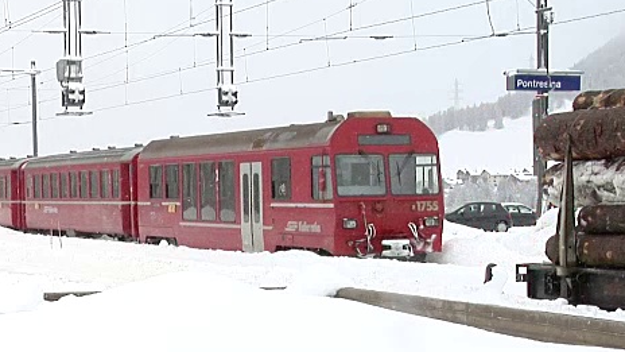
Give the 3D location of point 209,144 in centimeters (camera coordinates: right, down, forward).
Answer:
(-218, -65, 2517)

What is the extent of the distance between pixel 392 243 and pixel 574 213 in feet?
33.7

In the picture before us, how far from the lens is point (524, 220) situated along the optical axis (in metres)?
52.5

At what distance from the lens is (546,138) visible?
11368 millimetres

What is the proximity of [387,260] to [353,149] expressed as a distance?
2.78 meters

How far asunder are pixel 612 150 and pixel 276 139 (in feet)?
41.2

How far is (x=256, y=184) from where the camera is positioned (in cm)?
2321

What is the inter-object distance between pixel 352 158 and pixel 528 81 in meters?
5.50

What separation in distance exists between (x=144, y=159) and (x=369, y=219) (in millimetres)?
9104

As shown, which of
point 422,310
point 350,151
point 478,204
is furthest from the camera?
point 478,204

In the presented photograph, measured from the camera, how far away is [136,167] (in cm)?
2948

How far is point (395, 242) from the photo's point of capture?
2139 cm

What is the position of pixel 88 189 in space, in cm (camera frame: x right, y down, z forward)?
(-616, 37, 3268)

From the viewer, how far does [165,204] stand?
1082 inches

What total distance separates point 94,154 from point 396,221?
13.5 m

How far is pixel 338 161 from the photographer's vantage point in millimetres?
21150

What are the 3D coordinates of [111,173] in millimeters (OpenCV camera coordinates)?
(-5232, -69, 30939)

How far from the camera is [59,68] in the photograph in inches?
1129

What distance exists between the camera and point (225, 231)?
24.5m

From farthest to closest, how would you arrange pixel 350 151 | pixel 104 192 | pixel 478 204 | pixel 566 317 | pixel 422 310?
1. pixel 478 204
2. pixel 104 192
3. pixel 350 151
4. pixel 422 310
5. pixel 566 317

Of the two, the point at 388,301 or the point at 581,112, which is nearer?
the point at 388,301

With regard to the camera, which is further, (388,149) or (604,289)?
(388,149)

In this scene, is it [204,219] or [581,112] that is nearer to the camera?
[581,112]
